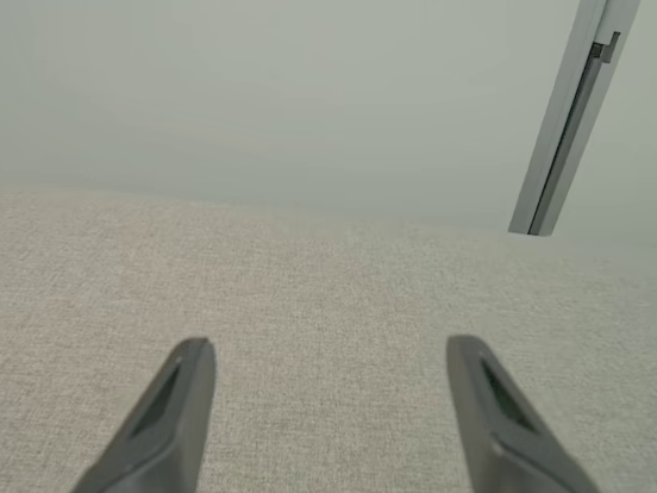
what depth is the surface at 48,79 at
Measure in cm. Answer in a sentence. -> The range from the camera to the surface at 48,79 is 66.3cm.
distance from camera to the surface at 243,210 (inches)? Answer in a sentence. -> In this image, the depth of the surface at 243,210 is roughly 18.5in.
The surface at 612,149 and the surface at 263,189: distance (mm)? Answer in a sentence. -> A string stretched from the surface at 612,149 to the surface at 263,189 would measure 434mm.
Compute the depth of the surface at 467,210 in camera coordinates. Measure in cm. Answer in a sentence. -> The estimated depth of the surface at 467,210 from the camera is 74.7cm.
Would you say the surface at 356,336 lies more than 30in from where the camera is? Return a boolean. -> False
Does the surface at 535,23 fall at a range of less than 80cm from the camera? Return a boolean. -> True
